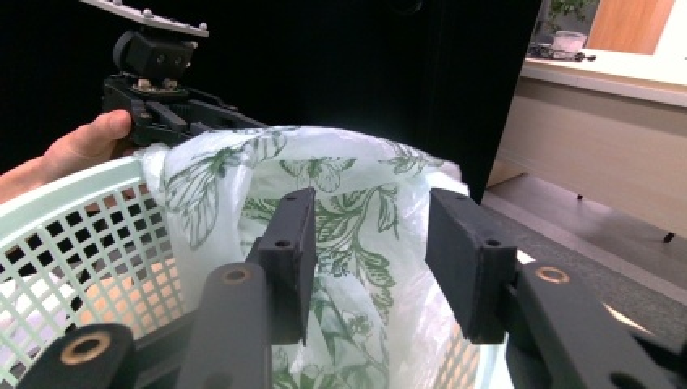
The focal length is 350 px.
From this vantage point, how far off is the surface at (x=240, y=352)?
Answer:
2.0in from the camera.
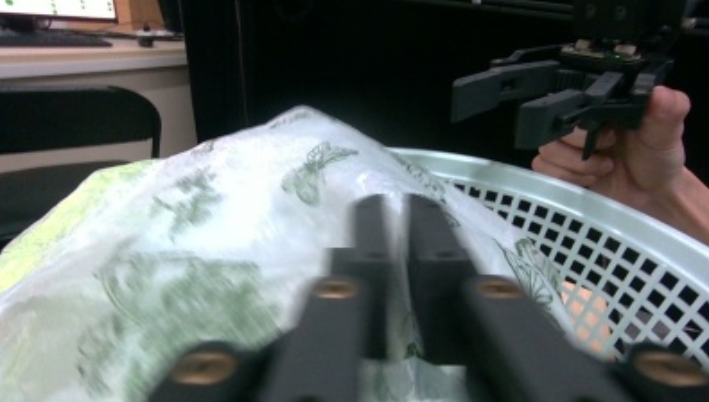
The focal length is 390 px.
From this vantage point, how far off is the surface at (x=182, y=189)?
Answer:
5.5in from the camera.
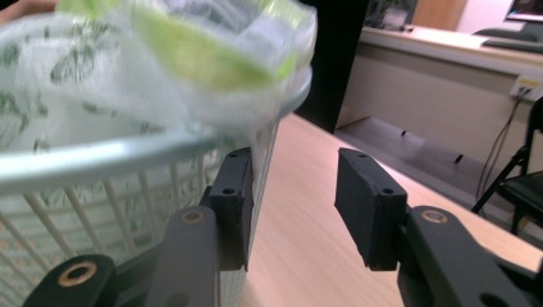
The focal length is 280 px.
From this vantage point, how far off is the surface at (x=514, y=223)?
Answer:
49.6in from the camera.
